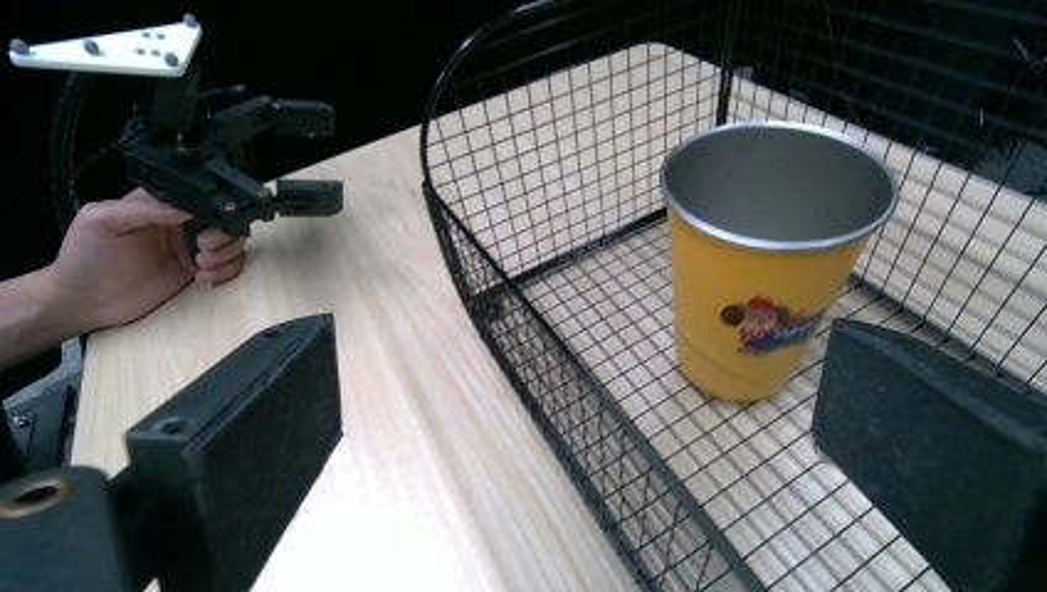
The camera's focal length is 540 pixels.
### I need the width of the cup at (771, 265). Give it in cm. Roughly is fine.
7 cm or so.

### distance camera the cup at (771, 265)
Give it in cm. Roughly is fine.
It's 19 cm away.

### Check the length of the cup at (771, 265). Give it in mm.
119 mm.

